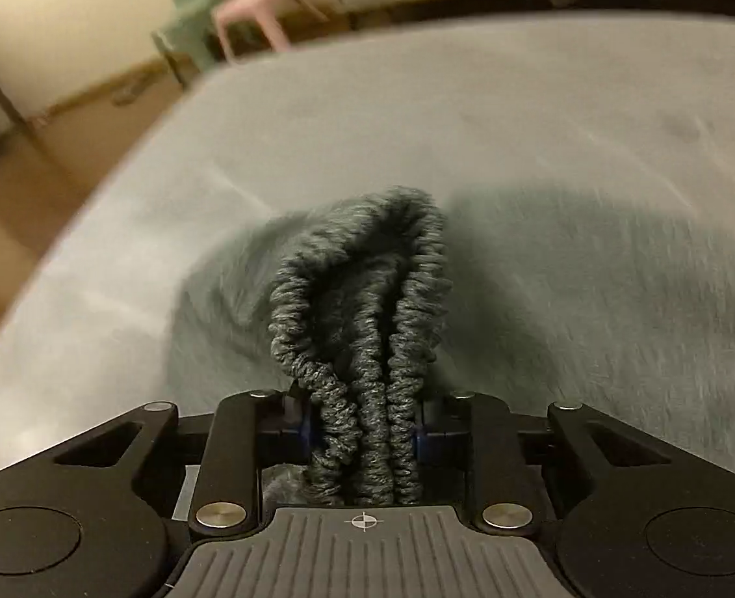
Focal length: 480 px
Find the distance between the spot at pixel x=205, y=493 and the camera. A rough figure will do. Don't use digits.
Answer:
seven centimetres
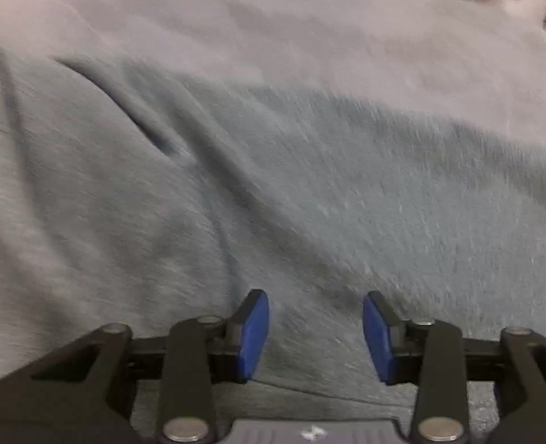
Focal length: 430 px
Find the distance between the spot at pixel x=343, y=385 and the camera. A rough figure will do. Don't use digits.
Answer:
fifteen centimetres
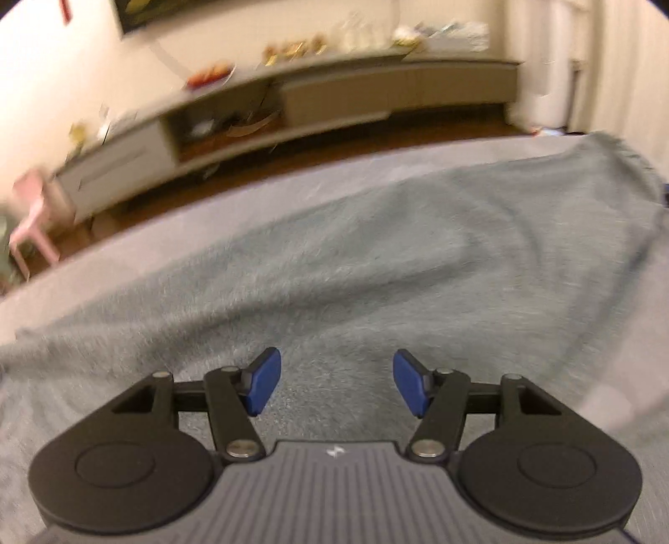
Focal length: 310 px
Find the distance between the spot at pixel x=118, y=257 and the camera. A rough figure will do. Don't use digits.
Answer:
twenty-seven centimetres
